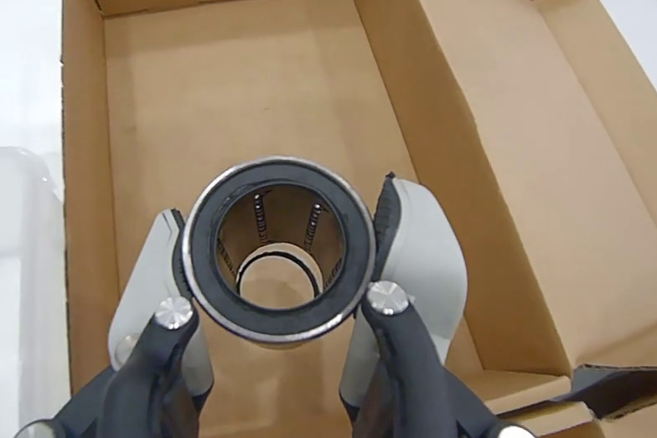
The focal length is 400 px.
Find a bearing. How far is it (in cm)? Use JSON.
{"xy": [279, 326], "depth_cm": 10.2}
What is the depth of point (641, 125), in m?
0.328
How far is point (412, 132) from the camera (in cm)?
27.4
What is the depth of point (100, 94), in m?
0.267
